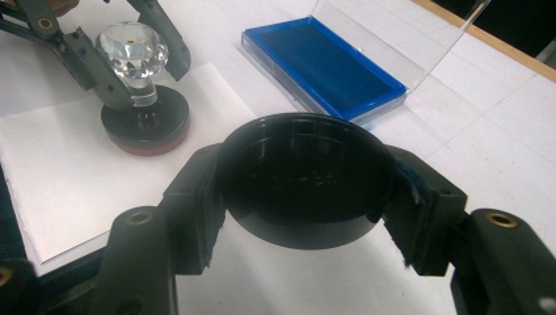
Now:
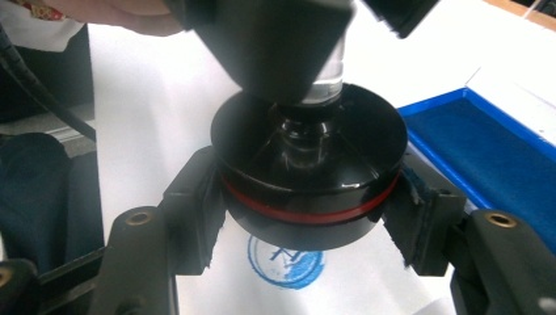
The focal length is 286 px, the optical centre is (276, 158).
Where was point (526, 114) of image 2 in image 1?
[356, 40]
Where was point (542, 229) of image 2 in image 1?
[340, 97]
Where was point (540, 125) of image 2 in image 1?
[362, 46]
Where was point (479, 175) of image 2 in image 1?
[308, 69]
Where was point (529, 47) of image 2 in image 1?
out of view
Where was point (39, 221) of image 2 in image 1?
out of view
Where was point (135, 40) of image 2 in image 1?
out of view
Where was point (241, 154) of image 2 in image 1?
moved
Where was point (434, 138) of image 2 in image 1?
[281, 48]
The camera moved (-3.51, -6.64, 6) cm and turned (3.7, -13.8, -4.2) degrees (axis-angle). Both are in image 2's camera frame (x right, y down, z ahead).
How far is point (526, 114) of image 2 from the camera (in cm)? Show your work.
Same point in image 1: (356, 40)
Lens distortion: small
Corrected for the turn = (356, 40) rotated by (-3.7, 13.8, 4.2) degrees = (443, 59)
Disparity in x = 443 - 526 = -83 px
Pixels from centre = 443 - 276 = 167 px
Depth = (focal length * move right - pixels from centre * move ahead) / disparity = (286 * (-3.51) - 167 * 6) / (-83) = (-1003.86 - 1002) / (-83) = -2005.86 / (-83) = 24.2 cm
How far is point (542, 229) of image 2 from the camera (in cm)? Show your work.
Same point in image 1: (340, 97)
Lens distortion: small
Corrected for the turn = (340, 97) rotated by (-3.7, 13.8, 4.2) degrees = (421, 119)
Disparity in x = 421 - 542 = -121 px
Pixels from centre = 421 - 276 = 145 px
Depth = (focal length * move right - pixels from centre * move ahead) / disparity = (286 * (-3.51) - 145 * 6) / (-121) = (-1003.86 - 870) / (-121) = -1873.86 / (-121) = 15.5 cm
